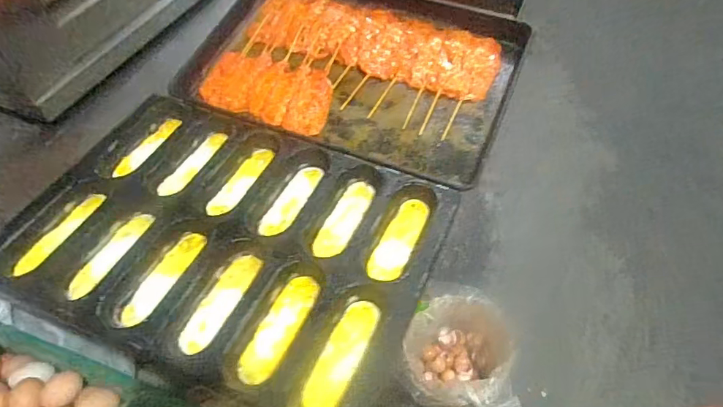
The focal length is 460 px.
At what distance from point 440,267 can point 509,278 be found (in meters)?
0.232

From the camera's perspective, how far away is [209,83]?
0.960 meters

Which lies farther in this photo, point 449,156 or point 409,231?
point 449,156

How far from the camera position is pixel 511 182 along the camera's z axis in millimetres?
1711

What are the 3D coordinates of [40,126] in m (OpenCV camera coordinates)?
(-0.618, -0.147, 0.956)

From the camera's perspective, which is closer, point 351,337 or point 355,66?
point 351,337

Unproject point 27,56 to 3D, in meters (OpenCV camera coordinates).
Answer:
(-0.605, -0.266, 0.906)

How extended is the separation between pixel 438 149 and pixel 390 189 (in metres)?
0.165

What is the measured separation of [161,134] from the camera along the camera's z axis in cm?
87.4

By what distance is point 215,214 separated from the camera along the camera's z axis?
76.8 cm

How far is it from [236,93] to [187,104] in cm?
9.2

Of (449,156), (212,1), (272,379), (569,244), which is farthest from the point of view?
(569,244)

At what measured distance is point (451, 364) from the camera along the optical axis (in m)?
1.180

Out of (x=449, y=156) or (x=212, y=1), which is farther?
(x=212, y=1)

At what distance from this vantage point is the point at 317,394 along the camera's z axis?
57.6 cm

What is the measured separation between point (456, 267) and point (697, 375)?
77.0 centimetres

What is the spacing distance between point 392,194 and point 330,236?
11.6 cm

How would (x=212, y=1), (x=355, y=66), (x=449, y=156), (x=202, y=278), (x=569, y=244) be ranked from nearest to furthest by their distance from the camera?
(x=202, y=278)
(x=449, y=156)
(x=355, y=66)
(x=212, y=1)
(x=569, y=244)

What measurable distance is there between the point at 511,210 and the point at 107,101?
127.3cm

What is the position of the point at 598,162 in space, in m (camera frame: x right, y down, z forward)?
(0.901, -0.155, 1.695)

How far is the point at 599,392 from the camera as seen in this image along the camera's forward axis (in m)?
1.228

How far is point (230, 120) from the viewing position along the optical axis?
2.880 ft

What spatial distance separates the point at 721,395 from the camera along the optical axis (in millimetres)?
1198
